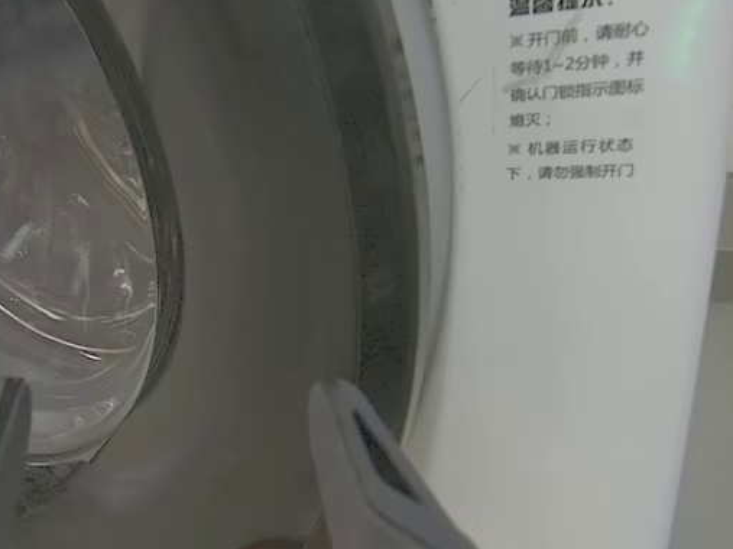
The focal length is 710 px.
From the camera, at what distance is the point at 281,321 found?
19.9 cm

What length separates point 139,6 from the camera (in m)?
0.169

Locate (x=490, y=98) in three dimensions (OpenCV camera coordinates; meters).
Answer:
(0.029, -0.045, 0.206)

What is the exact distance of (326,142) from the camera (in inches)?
6.82

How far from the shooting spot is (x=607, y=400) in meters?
0.235

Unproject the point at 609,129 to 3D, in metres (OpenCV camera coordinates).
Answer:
(0.056, -0.035, 0.202)

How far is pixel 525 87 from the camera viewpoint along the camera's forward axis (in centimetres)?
20.2

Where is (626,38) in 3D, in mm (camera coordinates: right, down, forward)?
(57, -54, 193)

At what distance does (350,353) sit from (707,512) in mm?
651

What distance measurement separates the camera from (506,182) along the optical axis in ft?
0.703

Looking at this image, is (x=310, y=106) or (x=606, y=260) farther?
(x=606, y=260)

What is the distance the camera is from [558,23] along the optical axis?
0.194 meters

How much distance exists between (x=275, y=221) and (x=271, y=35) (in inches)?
1.74

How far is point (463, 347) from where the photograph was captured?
0.794 feet

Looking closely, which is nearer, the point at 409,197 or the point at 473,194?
the point at 409,197

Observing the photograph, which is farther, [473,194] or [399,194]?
[473,194]

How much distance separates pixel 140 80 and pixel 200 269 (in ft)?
0.178

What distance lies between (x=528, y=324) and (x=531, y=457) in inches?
1.95

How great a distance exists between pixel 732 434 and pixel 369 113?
0.777m

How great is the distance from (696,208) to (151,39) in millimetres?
140

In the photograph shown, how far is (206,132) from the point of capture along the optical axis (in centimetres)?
17.9
